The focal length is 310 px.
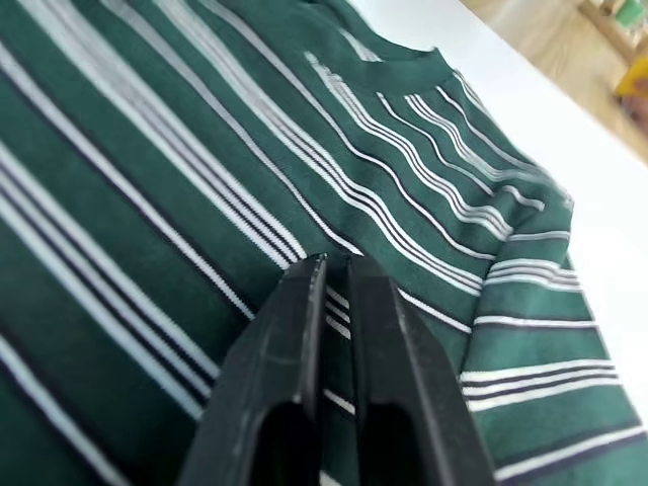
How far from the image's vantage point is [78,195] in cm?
7.8

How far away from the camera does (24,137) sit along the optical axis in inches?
3.10

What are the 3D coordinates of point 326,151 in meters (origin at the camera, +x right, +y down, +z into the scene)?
(0.002, -0.041, 0.117)

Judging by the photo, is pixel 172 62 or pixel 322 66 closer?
pixel 172 62

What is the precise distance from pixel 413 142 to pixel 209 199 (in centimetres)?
10.0

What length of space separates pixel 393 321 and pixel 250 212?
0.055m

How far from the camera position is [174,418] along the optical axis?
0.235ft

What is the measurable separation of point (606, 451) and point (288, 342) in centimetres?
11.9

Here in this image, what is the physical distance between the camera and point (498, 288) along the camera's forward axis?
0.119 meters

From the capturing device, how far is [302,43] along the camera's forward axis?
0.440 feet

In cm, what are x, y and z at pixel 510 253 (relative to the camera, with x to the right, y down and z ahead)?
(7.9, -0.2, 12.9)

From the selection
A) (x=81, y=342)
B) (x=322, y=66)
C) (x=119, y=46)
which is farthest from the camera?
(x=322, y=66)

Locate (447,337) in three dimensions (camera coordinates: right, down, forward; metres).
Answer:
(0.044, 0.028, 0.108)

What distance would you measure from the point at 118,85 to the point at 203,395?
9.2 cm

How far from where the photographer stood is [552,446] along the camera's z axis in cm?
9.6

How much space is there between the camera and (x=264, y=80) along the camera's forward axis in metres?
0.117

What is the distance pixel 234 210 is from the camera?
0.299 ft

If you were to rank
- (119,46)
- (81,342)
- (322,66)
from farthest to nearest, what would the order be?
1. (322,66)
2. (119,46)
3. (81,342)

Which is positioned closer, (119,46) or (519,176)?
(119,46)

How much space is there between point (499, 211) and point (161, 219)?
13.8cm

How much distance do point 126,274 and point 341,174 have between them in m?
0.076

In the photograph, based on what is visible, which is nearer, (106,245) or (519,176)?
(106,245)

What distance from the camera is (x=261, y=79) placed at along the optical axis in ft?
0.382
